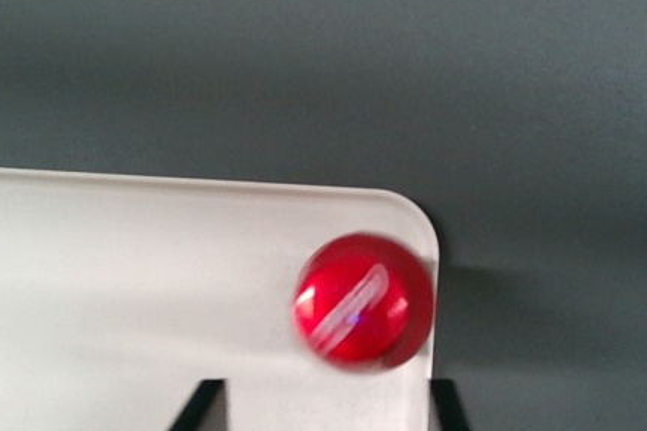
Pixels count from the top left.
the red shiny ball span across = 6 centimetres.
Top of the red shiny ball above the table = 10 centimetres.
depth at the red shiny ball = 23 centimetres.
